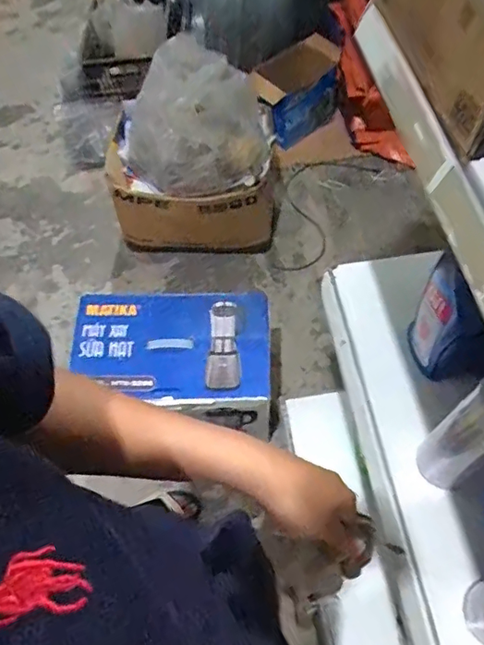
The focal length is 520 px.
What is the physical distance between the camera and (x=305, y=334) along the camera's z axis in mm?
1425

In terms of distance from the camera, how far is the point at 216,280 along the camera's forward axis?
163.6 centimetres

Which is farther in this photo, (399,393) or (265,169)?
(265,169)

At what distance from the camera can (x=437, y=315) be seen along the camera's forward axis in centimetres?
64.4

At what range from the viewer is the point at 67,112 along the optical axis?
186.1cm

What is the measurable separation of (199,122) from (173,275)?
1.660ft

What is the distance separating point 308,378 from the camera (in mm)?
1361

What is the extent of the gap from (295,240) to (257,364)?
2.134 feet

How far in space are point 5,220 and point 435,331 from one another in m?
1.389

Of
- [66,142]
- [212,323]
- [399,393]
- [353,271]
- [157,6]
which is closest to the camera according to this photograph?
[399,393]

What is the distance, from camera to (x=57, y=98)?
179.2 centimetres

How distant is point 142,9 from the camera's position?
219.6cm

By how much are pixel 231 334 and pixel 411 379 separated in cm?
47.5

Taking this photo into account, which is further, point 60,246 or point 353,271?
point 60,246

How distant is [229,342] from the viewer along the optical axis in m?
1.090

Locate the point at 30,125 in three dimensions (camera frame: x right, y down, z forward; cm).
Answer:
(-76.7, -71.4, 187.5)

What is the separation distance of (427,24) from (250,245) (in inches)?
46.76

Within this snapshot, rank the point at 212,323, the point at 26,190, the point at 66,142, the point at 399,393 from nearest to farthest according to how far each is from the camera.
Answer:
1. the point at 399,393
2. the point at 212,323
3. the point at 26,190
4. the point at 66,142

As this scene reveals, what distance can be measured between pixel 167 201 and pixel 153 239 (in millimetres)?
160

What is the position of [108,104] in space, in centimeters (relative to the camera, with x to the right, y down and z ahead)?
(-50.2, -81.9, 195.0)

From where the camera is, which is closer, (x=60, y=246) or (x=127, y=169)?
(x=127, y=169)

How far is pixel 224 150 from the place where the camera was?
1231 millimetres

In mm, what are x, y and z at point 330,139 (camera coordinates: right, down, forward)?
(306, -636, 1798)
